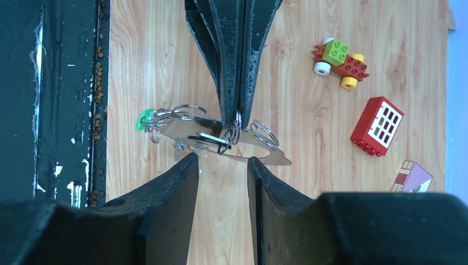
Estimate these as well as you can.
Tell me the sideways distance I'd have to cover to line up with the block toy @ x=381, y=118. In centimetres, please. Answer in a sentence. The side offset from the fingertips to the block toy @ x=381, y=118 works out to 28.6 cm to the right.
How far must you still advance to be level with the block toy @ x=381, y=118 in centimetres? Answer in a sentence. The gripper's remaining advance to be level with the block toy @ x=381, y=118 is 22.1 cm.
